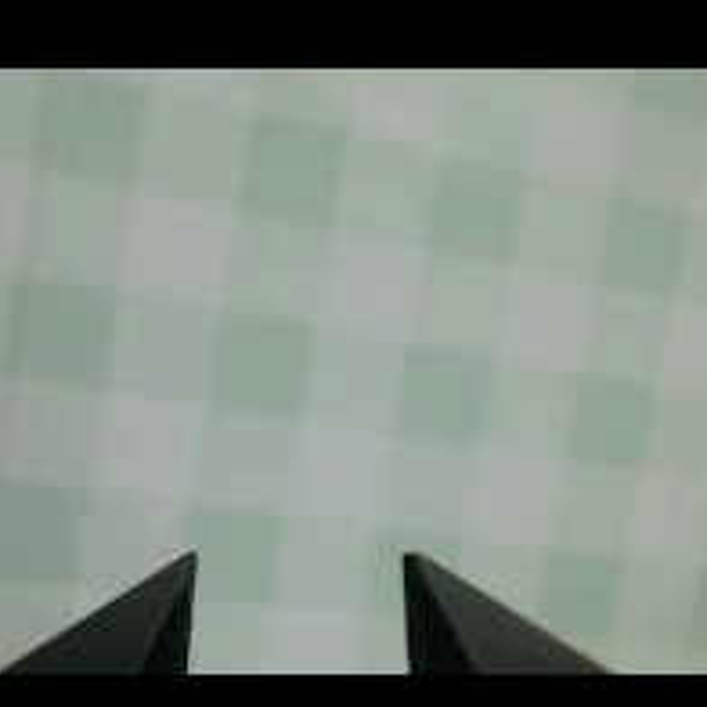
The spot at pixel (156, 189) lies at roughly thirty-four centimetres from the camera.
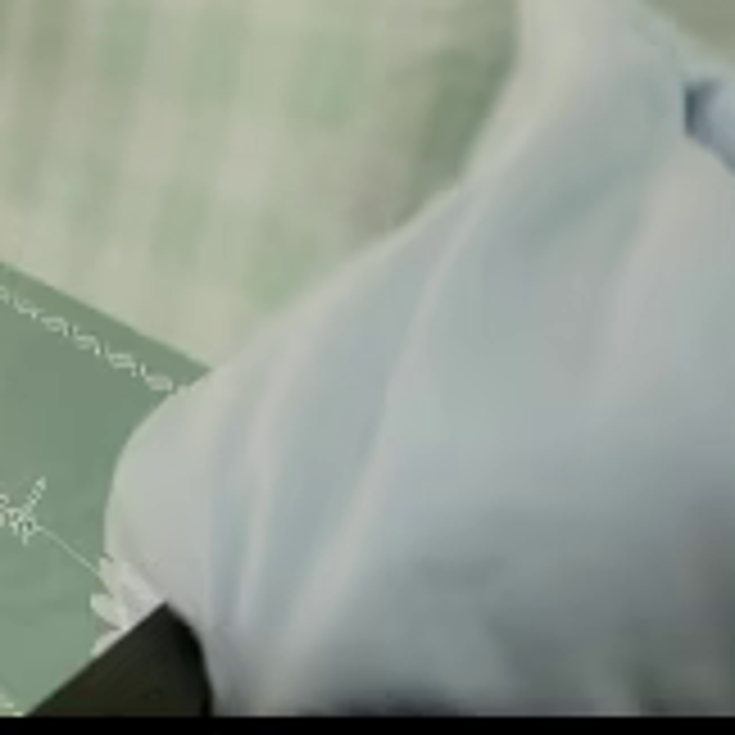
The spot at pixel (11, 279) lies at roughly sixty-four centimetres from the camera.
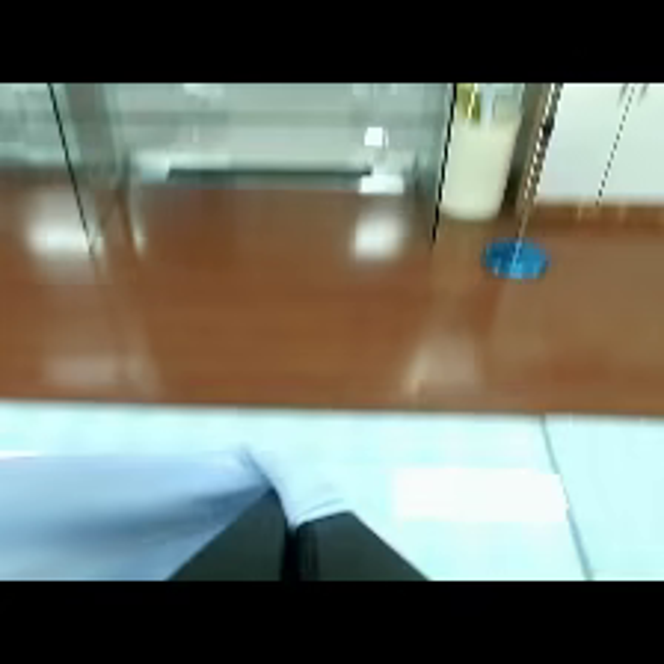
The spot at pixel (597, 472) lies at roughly seventy-six centimetres from the camera.
